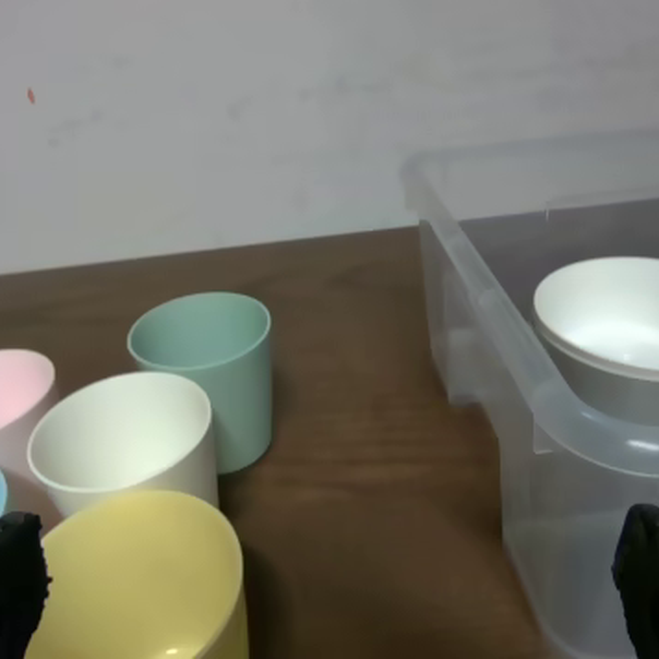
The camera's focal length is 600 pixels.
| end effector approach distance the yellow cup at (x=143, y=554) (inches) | 3.7 |
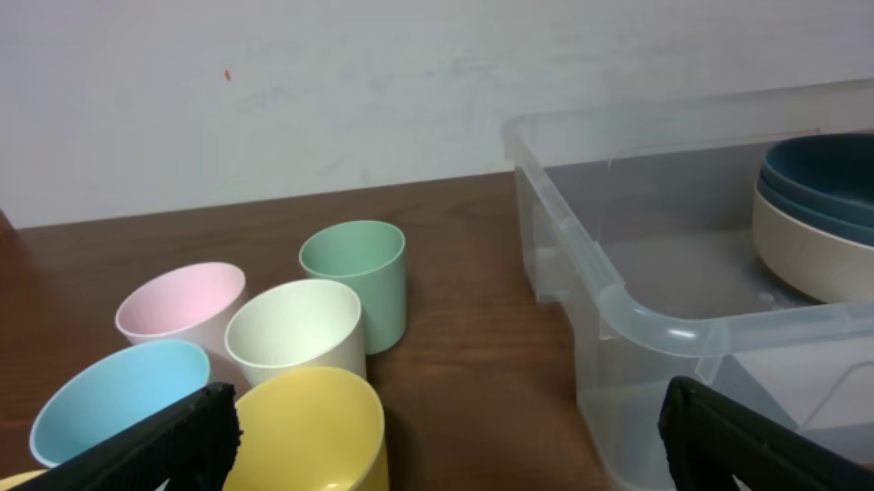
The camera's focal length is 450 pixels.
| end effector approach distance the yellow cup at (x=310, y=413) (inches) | 3.7 |
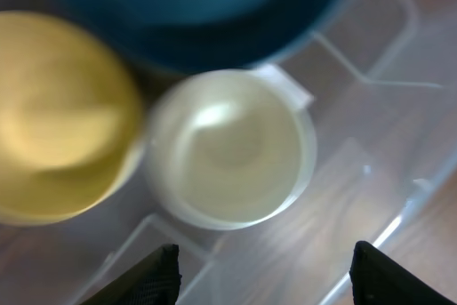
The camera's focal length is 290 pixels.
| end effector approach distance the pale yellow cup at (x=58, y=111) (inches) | 5.0 |
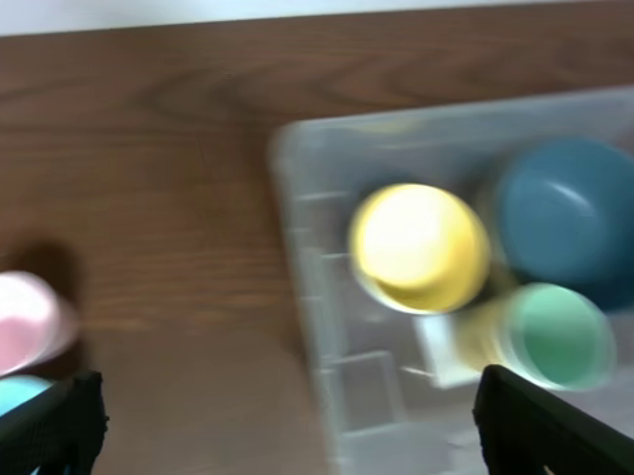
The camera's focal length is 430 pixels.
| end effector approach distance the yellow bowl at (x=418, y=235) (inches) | 12.7 |
